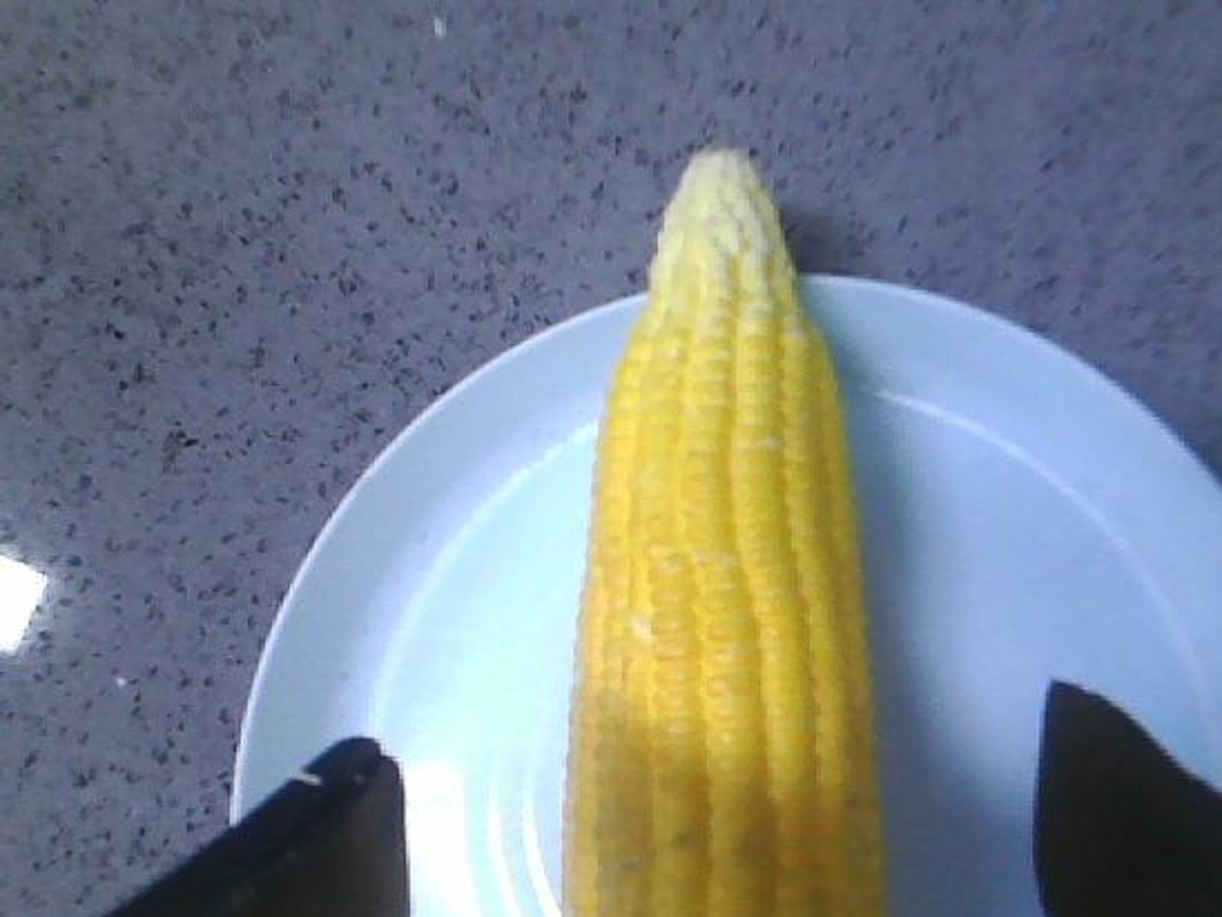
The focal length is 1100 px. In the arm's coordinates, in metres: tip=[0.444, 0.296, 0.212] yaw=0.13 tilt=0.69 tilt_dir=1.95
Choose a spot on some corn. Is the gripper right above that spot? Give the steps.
Corn: pixel (725, 672)
Spot straight below the gripper: (793, 822)
Error right in the image ≈ -0.008 m
Error up in the image ≈ 0.021 m
Image right, in the arm's axes = (cos(yaw), sin(yaw)) = (cos(0.13), sin(0.13)) = (0.992, 0.130)
Image up, in the arm's axes = (-sin(yaw), cos(yaw)) = (-0.130, 0.992)
Move = error right × image right + error up × image up = -0.008 × (0.992, 0.130) + 0.021 × (-0.130, 0.992) = (-0.011, 0.020) m
New position = tip + move = (0.444, 0.296) + (-0.011, 0.020) = (0.433, 0.316) m
Distance to move = √((-0.011)² + 0.020²) = 0.023 m
Lined up (within 0.02 m)? 0.023 ≥ 0.02, so no
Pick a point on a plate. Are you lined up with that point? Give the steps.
Plate: pixel (1049, 514)
Spot straight below the gripper: (793, 822)
Error right in the image ≈ 0.043 m
Error up in the image ≈ 0.053 m
Image right, in the arm's axes = (cos(yaw), sin(yaw)) = (cos(0.13), sin(0.13)) = (0.992, 0.130)
Image up, in the arm's axes = (-sin(yaw), cos(yaw)) = (-0.130, 0.992)
Move = error right × image right + error up × image up = 0.043 × (0.992, 0.130) + 0.053 × (-0.130, 0.992) = (0.036, 0.058) m
New position = tip + move = (0.444, 0.296) + (0.036, 0.058) = (0.480, 0.354) m
Distance to move = √(0.036² + 0.058²) = 0.068 m
Lined up (within 0.02 m)? 0.068 ≥ 0.02, so no
